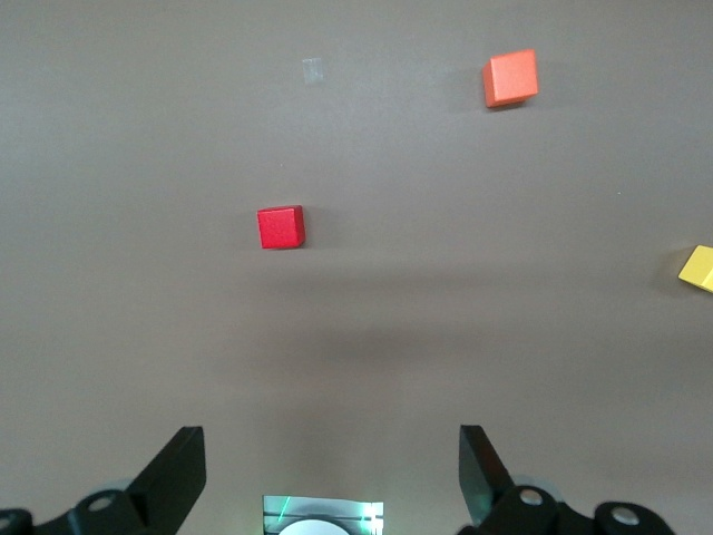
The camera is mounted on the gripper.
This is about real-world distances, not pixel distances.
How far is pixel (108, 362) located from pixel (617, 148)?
approx. 79.3 centimeters
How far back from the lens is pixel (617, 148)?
approx. 54.5 centimeters
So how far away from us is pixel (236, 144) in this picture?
approx. 58.0 centimeters
